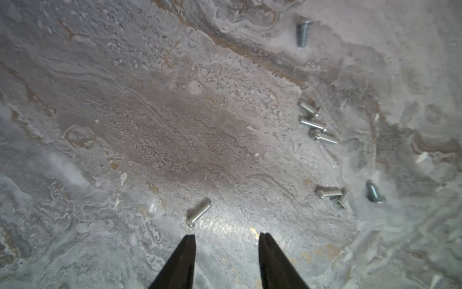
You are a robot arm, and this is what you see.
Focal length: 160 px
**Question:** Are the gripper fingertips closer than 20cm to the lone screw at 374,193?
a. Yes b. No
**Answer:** a

